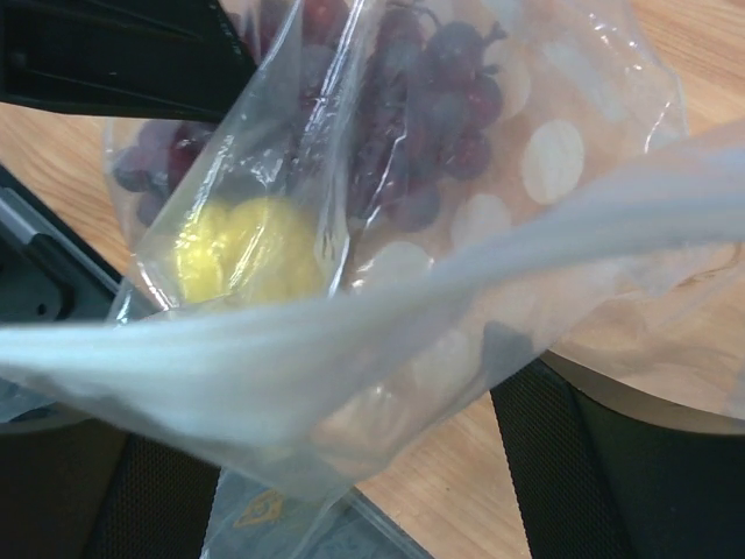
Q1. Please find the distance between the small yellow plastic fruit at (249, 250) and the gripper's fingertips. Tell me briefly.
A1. The separation between the fingertips and the small yellow plastic fruit at (249, 250) measures 56 mm.

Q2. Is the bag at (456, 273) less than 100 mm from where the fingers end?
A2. yes

